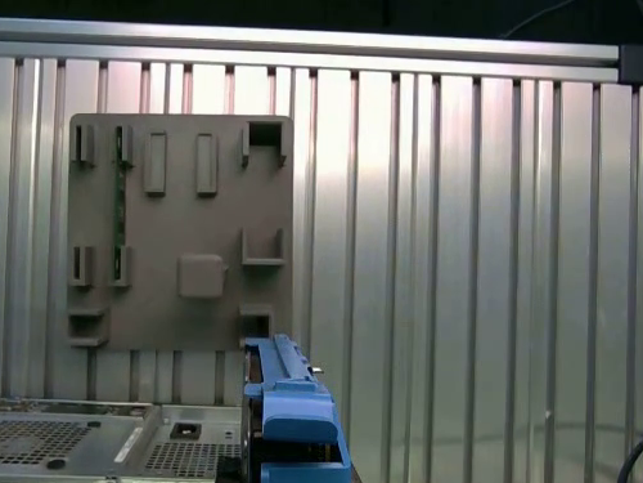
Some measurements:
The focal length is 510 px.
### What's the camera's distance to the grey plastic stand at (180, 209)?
about 46.6 centimeters

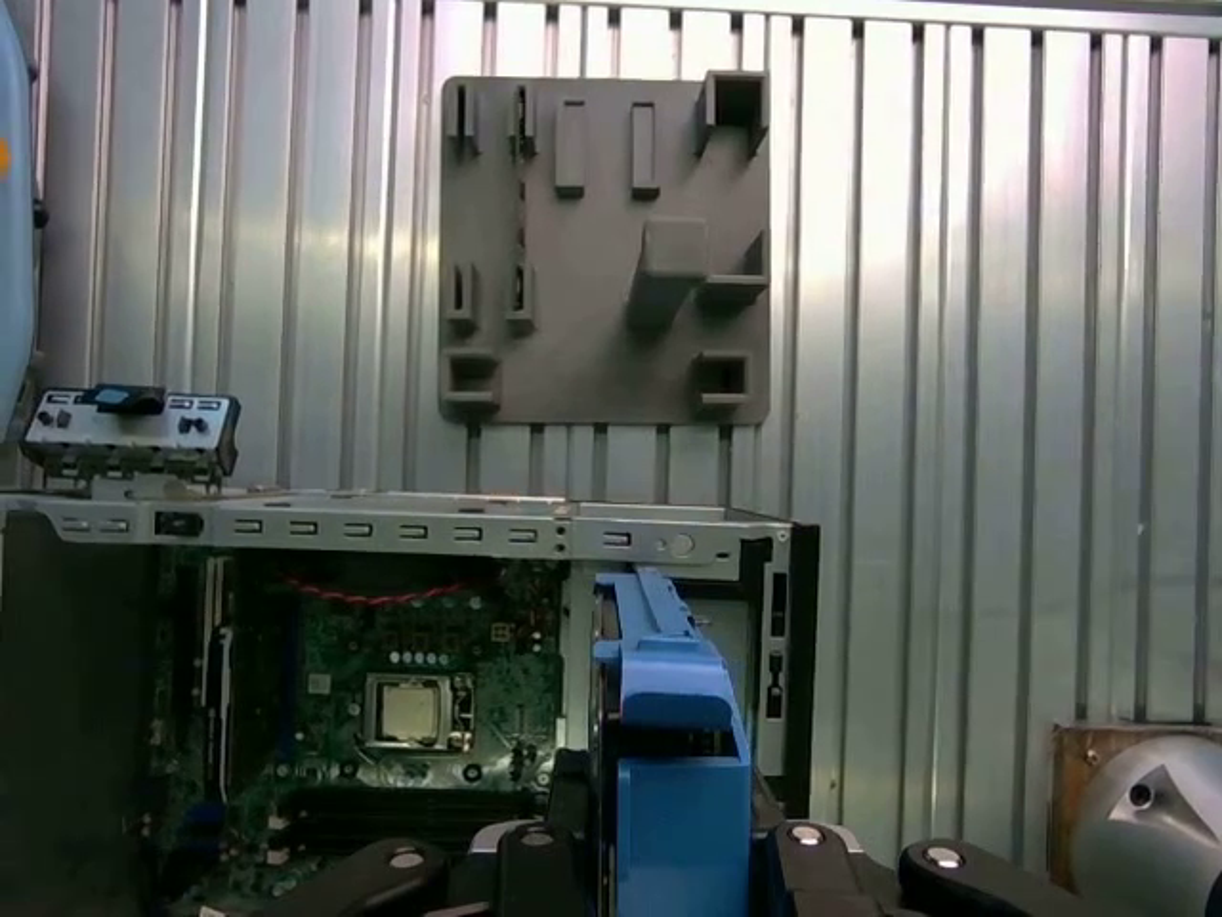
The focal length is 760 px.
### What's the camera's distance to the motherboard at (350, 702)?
about 45.2 centimeters

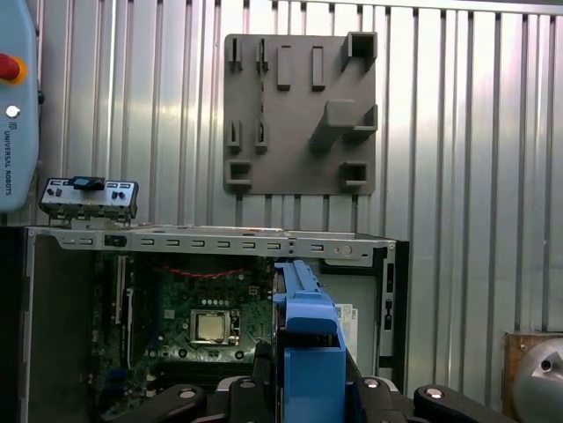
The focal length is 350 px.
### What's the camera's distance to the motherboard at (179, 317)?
about 45.3 centimeters

